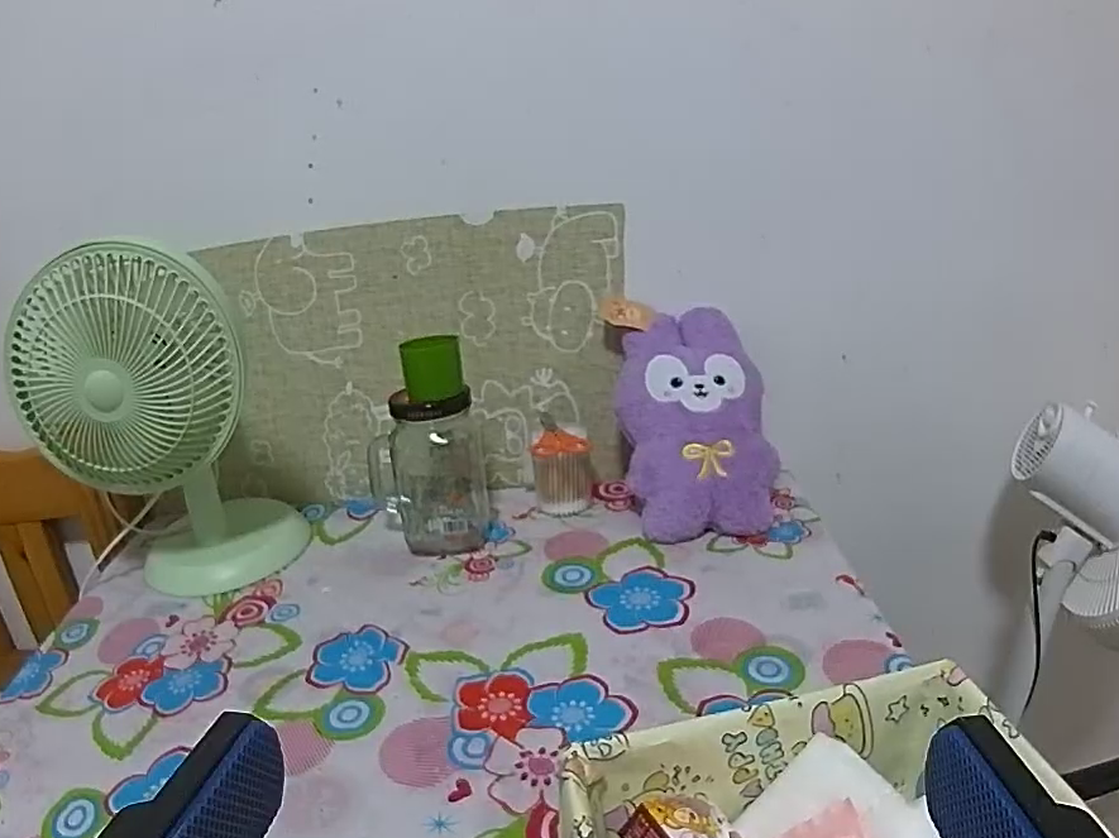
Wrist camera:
1. Does the purple plush measure less than 19 cm from side to side?
1: No
2: Yes
2
2. depth from camera for the purple plush
1: 127.9 cm
2: 68.3 cm
2
